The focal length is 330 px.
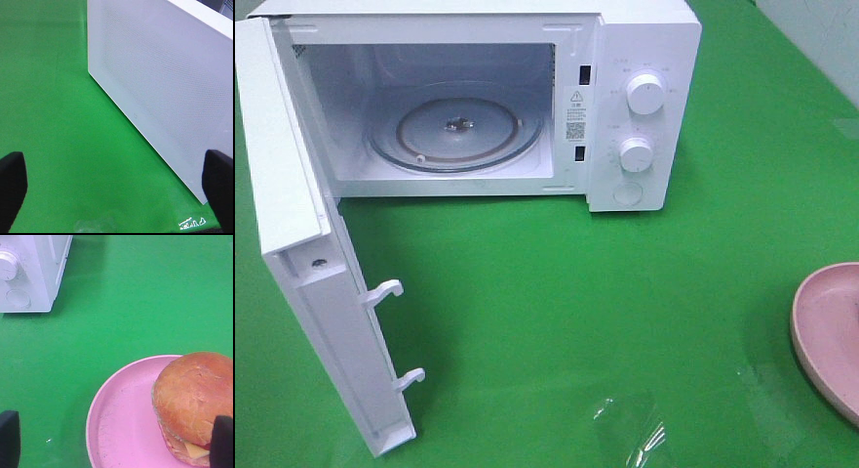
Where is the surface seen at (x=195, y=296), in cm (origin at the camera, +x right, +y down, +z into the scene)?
(13.7, -9.4, 56.4)

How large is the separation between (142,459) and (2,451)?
286 millimetres

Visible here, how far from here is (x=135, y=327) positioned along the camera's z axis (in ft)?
1.695

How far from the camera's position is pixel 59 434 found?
0.393 meters

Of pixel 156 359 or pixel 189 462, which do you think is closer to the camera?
pixel 189 462

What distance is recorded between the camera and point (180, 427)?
1.018 ft

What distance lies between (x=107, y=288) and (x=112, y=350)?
0.516ft

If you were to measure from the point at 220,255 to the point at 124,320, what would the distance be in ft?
0.880

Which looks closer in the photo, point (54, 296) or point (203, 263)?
point (54, 296)

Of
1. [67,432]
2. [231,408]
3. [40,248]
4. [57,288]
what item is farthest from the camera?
[57,288]

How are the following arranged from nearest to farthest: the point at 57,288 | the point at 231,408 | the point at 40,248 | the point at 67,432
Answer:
the point at 231,408
the point at 67,432
the point at 40,248
the point at 57,288

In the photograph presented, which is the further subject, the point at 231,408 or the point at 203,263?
the point at 203,263

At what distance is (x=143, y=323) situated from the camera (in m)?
0.523

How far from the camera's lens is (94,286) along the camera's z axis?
598 millimetres

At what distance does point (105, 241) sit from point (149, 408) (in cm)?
44.0

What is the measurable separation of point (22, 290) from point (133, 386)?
23.0 centimetres

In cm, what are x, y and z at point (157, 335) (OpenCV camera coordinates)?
(6.3, -2.4, 50.2)

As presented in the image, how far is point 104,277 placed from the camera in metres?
0.616

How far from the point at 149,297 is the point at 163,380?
0.262 metres

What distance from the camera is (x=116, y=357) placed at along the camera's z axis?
18.70 inches

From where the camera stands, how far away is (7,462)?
10.2 centimetres

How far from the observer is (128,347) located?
48.8 cm

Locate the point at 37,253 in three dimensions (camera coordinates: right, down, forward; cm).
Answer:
(-11.0, -13.7, 45.8)
